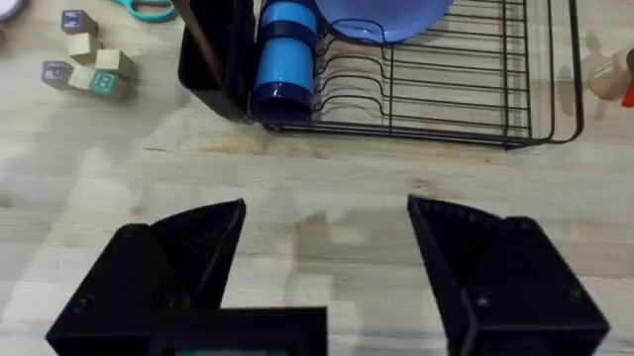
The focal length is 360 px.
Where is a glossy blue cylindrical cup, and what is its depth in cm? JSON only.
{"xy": [287, 35], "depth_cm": 43.4}
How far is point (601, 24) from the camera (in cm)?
54.1
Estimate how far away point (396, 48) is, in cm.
53.0
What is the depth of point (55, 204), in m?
0.479
